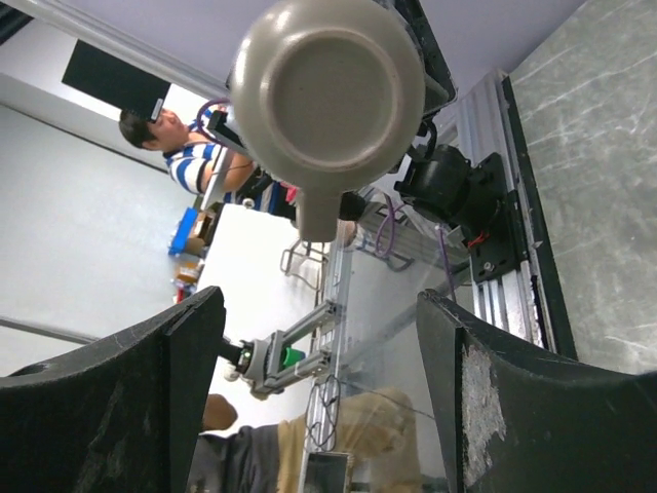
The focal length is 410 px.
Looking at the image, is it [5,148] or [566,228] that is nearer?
[566,228]

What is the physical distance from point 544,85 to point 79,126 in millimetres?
3378

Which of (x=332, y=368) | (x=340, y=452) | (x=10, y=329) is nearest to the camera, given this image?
(x=340, y=452)

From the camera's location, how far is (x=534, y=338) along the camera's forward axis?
1.439 feet

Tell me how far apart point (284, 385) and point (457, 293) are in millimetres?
603

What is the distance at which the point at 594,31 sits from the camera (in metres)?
0.52

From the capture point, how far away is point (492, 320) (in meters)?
0.50

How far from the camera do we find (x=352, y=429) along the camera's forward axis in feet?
2.38

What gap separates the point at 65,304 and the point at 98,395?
2976mm

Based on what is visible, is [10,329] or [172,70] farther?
[10,329]

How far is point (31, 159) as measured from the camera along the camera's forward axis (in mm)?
2808

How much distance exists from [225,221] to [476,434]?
3.00 meters

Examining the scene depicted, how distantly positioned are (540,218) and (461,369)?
0.45m

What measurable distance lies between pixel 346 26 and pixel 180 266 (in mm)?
3098

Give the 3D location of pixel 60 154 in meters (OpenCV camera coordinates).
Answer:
(-2.021, -0.651, 2.922)

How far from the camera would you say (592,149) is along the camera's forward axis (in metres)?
0.46

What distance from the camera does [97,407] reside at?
73 mm

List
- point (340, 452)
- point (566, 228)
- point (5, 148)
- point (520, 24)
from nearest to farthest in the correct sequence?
point (566, 228), point (520, 24), point (340, 452), point (5, 148)

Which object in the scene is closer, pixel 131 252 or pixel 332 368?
pixel 332 368

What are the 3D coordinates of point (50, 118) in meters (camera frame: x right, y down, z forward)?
(-2.132, -0.933, 2.981)

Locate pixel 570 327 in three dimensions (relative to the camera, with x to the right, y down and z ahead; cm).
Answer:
(23.9, 8.5, 40.9)

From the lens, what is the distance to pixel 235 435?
3.957 feet

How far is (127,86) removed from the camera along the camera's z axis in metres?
0.91
